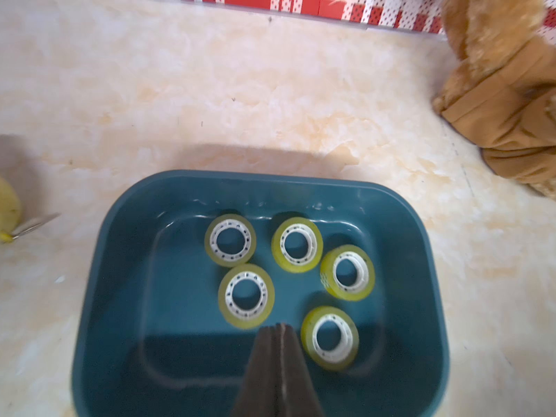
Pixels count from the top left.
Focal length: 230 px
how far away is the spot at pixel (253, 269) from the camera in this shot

0.205 m.

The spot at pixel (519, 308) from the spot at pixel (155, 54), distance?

0.498 m.

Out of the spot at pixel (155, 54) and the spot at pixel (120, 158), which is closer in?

The spot at pixel (120, 158).

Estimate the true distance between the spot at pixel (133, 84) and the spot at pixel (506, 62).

0.391 m.

